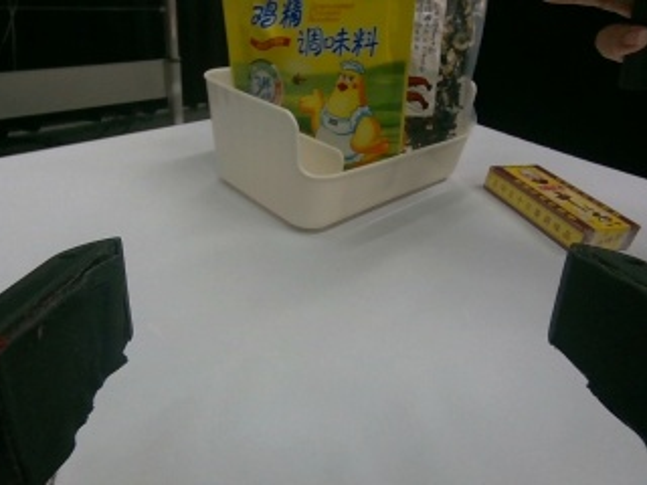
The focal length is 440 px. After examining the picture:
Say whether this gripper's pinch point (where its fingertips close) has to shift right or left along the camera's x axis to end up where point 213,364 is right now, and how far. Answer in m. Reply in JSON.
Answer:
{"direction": "left", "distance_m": 0.059}

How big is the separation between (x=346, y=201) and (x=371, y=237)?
3.4cm

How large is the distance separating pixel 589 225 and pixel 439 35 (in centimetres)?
19.5

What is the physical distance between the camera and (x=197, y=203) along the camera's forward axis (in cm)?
35.6

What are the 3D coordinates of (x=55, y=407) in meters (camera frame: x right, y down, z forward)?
(-0.041, 0.025, 0.064)

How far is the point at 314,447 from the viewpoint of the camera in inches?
7.50

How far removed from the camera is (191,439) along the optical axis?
185 millimetres

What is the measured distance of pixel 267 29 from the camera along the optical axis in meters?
0.330

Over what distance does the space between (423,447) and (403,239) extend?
0.578ft

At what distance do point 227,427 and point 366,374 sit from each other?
76 millimetres

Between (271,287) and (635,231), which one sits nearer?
(271,287)

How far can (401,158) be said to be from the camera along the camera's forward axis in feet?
1.168

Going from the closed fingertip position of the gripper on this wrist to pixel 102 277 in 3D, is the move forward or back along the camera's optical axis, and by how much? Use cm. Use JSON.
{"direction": "back", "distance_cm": 3.7}

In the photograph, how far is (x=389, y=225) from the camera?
0.362 metres

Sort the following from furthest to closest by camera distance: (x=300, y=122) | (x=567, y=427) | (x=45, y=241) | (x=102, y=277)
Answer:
(x=300, y=122)
(x=45, y=241)
(x=567, y=427)
(x=102, y=277)

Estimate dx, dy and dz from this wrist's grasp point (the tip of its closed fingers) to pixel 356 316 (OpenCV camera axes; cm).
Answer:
(1.6, 3.7, 15.1)

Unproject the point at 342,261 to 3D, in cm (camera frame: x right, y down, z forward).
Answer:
(1.3, 1.4, 31.2)

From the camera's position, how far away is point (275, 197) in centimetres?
33.5

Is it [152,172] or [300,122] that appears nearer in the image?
[300,122]

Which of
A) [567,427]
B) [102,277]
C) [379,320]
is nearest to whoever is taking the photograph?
[102,277]

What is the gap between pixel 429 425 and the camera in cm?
20.8

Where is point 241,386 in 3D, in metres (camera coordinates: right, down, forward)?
(-0.040, 0.070, 0.212)

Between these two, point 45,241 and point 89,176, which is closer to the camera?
point 45,241

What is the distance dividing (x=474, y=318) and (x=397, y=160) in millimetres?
140

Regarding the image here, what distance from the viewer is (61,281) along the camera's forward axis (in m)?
0.069

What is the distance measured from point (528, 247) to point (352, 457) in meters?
0.244

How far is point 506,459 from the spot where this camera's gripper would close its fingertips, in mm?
146
